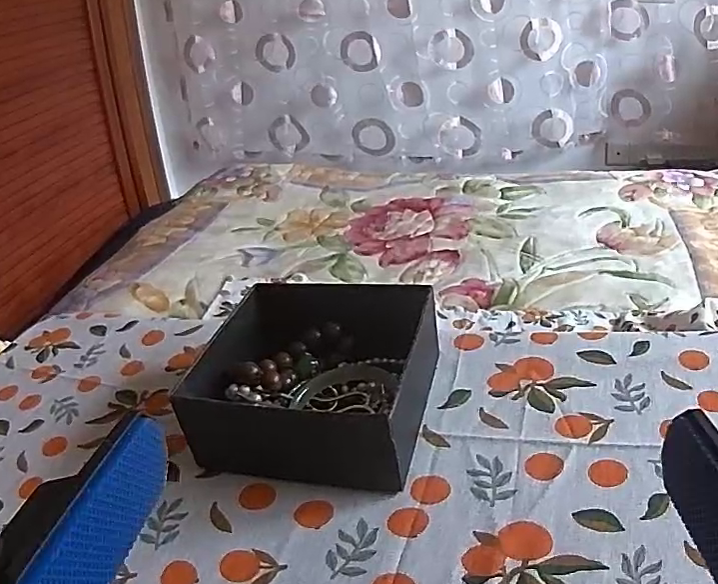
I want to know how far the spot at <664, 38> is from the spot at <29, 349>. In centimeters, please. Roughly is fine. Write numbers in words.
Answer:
Two hundred seven centimetres.
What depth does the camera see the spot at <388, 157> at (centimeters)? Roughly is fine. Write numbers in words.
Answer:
Two hundred twenty-seven centimetres.
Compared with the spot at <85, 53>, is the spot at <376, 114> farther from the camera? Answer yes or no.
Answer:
Yes.
